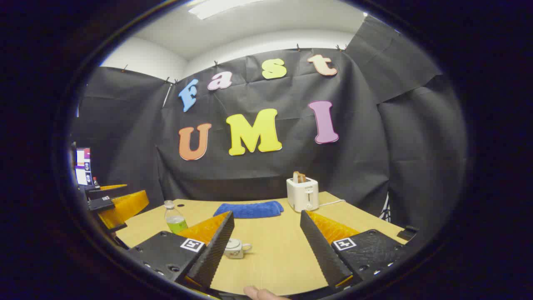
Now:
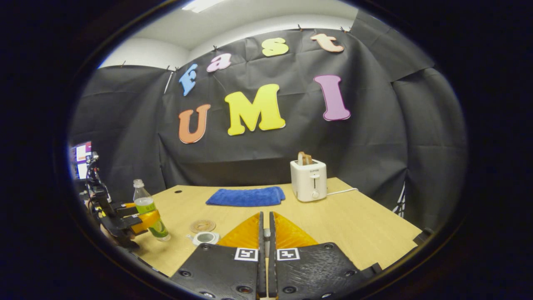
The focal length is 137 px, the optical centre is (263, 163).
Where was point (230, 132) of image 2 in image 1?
[231, 152]
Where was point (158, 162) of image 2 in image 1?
[157, 176]
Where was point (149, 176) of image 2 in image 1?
[148, 189]
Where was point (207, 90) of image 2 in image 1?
[208, 108]
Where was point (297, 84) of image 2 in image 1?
[293, 109]
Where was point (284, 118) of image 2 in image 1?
[280, 141]
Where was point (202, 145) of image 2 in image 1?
[203, 163]
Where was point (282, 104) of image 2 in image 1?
[280, 128]
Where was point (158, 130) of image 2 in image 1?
[157, 144]
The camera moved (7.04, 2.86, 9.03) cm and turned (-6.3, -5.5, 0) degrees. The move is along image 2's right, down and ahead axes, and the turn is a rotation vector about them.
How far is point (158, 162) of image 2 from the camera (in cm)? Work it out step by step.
Match in image 1: (157, 176)
Lens distortion: too large to triangulate
Depth by eye ≈ 91.1 cm
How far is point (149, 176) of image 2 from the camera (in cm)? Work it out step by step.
Match in image 1: (148, 189)
Lens distortion: too large to triangulate
Depth by eye ≈ 82.4 cm
